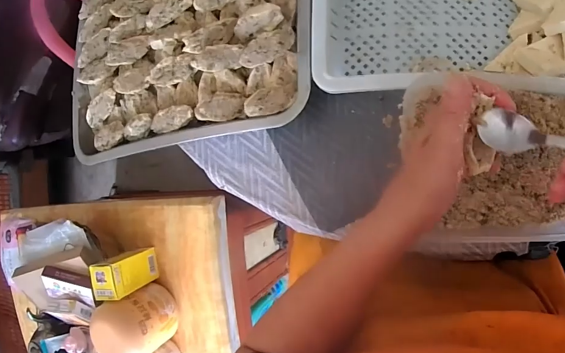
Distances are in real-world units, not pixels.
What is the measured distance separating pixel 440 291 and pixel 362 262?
0.133 metres

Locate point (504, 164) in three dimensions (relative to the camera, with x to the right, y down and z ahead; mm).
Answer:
(210, -18, 316)

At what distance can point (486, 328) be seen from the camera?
0.814 ft

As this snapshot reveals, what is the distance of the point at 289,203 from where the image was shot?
41.5cm

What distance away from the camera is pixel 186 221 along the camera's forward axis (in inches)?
24.64

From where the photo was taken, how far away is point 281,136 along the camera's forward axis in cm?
41.5

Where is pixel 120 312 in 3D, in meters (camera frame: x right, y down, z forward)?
(-0.263, 0.186, 0.513)

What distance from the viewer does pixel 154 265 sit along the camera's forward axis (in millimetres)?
642

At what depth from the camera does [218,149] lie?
0.440m

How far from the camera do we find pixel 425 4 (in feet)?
1.161

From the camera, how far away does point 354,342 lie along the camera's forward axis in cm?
29.2

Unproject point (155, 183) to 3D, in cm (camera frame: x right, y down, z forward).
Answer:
(-46.2, 0.8, 129.4)

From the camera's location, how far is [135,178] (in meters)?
1.363

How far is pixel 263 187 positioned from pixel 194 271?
0.935ft
